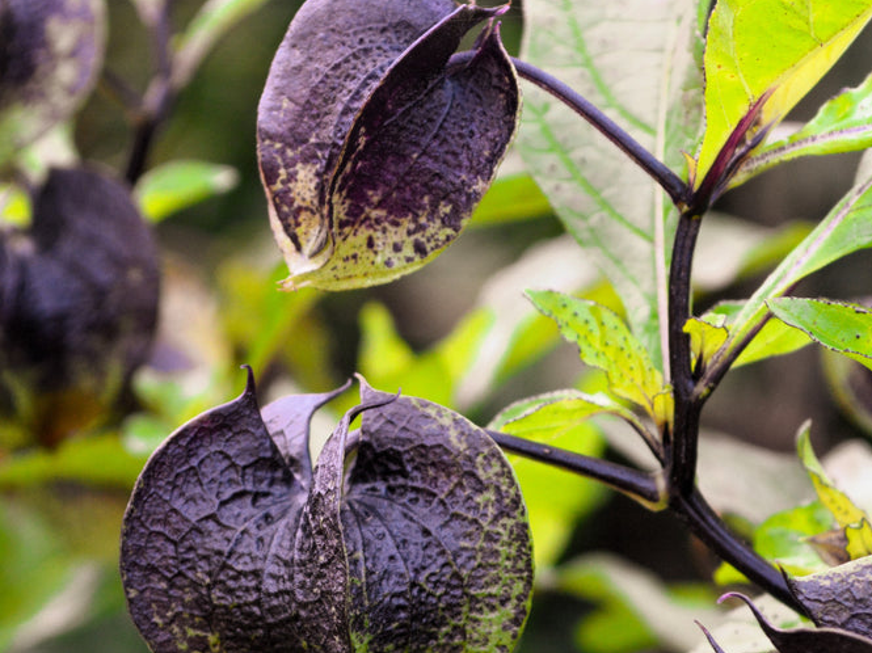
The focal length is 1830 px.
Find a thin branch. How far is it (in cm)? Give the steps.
Pixel: (607, 130)
Edges: (514, 57), (689, 197)
Apparent size = √((689 - 514)² + (197 - 57)²) = 224 px
True size ≈ 2.0 cm
Distance from the camera = focal length · true size / apparent size = 1830 · 2.0 / 224 = 16.3 cm
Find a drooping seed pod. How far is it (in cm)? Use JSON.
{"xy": [382, 126], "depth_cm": 15.2}
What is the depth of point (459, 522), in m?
0.151
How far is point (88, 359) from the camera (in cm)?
22.6
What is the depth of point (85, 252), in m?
0.224
